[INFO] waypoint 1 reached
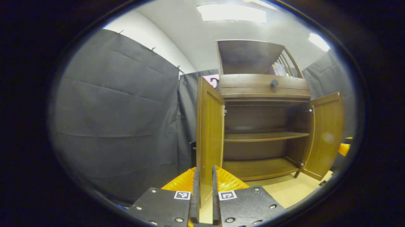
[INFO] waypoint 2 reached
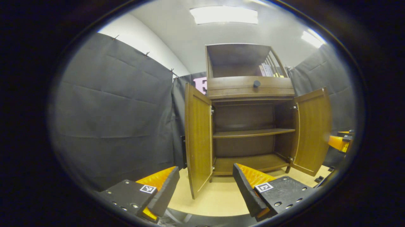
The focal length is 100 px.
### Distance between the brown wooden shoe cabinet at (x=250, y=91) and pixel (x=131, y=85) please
117.7 centimeters

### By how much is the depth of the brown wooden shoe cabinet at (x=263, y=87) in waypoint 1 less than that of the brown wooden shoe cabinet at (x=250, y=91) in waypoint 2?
8.6 centimeters

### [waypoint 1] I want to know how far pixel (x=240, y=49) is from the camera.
70.8 centimeters

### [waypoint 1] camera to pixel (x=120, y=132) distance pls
70.1 centimeters

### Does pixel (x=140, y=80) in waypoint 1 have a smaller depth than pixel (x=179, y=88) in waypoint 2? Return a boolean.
true

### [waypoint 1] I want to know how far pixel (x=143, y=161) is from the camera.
86.2 centimeters

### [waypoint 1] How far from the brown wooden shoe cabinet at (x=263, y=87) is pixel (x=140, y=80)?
114.1 centimeters

